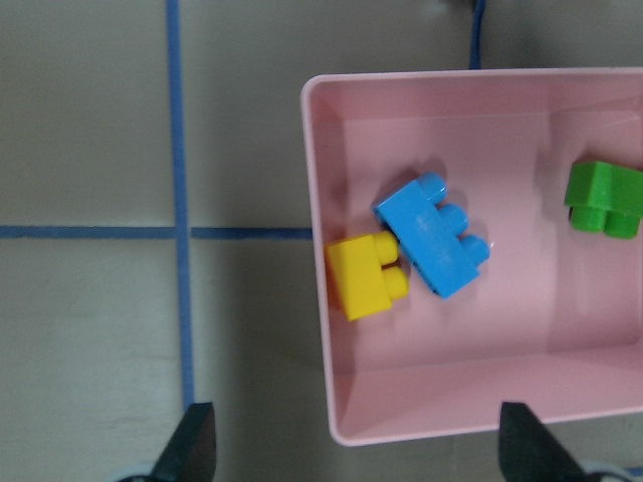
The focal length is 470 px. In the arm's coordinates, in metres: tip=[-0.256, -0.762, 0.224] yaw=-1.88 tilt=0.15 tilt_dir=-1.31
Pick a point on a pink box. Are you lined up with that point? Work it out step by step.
Pink box: at (541, 333)
Spot straight below the gripper: (304, 300)
Offset right in the picture ≈ 0.218 m
Offset up in the picture ≈ -0.038 m
Picture right, in the arm's axes = (cos(yaw), sin(yaw)) = (cos(-1.88), sin(-1.88)) = (-0.304, -0.953)
Picture up, in the arm's axes = (-sin(yaw), cos(yaw)) = (0.953, -0.304)
Move = offset right × picture right + offset up × picture up = 0.218 × (-0.304, -0.953) + (-0.038) × (0.953, -0.304) = (-0.102, -0.196) m
Target = tip + move = (-0.256, -0.762) + (-0.102, -0.196) = (-0.358, -0.958) m
Distance to move = √((-0.102)² + (-0.196)²) = 0.221 m
Lined up (within 0.02 m)? 0.221 ≥ 0.02, so no
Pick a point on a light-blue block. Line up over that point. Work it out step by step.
Light-blue block: at (427, 230)
Spot straight below the gripper: (304, 300)
Offset right in the picture ≈ 0.097 m
Offset up in the picture ≈ 0.060 m
Picture right, in the arm's axes = (cos(yaw), sin(yaw)) = (cos(-1.88), sin(-1.88)) = (-0.304, -0.953)
Picture up, in the arm's axes = (-sin(yaw), cos(yaw)) = (0.953, -0.304)
Move = offset right × picture right + offset up × picture up = 0.097 × (-0.304, -0.953) + 0.060 × (0.953, -0.304) = (0.028, -0.111) m
Target = tip + move = (-0.256, -0.762) + (0.028, -0.111) = (-0.228, -0.873) m
Distance to move = √(0.028² + (-0.111)²) = 0.114 m
Already lined up (within 0.02 m)? 0.114 ≥ 0.02, so no
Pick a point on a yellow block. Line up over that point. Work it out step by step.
Yellow block: at (367, 285)
Spot straight below the gripper: (304, 300)
Offset right in the picture ≈ 0.048 m
Offset up in the picture ≈ 0.016 m
Picture right, in the arm's axes = (cos(yaw), sin(yaw)) = (cos(-1.88), sin(-1.88)) = (-0.304, -0.953)
Picture up, in the arm's axes = (-sin(yaw), cos(yaw)) = (0.953, -0.304)
Move = offset right × picture right + offset up × picture up = 0.048 × (-0.304, -0.953) + 0.016 × (0.953, -0.304) = (0.001, -0.051) m
Target = tip + move = (-0.256, -0.762) + (0.001, -0.051) = (-0.255, -0.813) m
Distance to move = √(0.001² + (-0.051)²) = 0.051 m
Already lined up (within 0.02 m)? 0.051 ≥ 0.02, so no
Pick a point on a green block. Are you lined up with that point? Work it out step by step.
Green block: at (604, 196)
Spot straight below the gripper: (304, 300)
Offset right in the picture ≈ 0.248 m
Offset up in the picture ≈ 0.085 m
Picture right, in the arm's axes = (cos(yaw), sin(yaw)) = (cos(-1.88), sin(-1.88)) = (-0.304, -0.953)
Picture up, in the arm's axes = (-sin(yaw), cos(yaw)) = (0.953, -0.304)
Move = offset right × picture right + offset up × picture up = 0.248 × (-0.304, -0.953) + 0.085 × (0.953, -0.304) = (0.006, -0.262) m
Target = tip + move = (-0.256, -0.762) + (0.006, -0.262) = (-0.250, -1.024) m
Distance to move = √(0.006² + (-0.262)²) = 0.262 m
Lined up (within 0.02 m)? 0.262 ≥ 0.02, so no
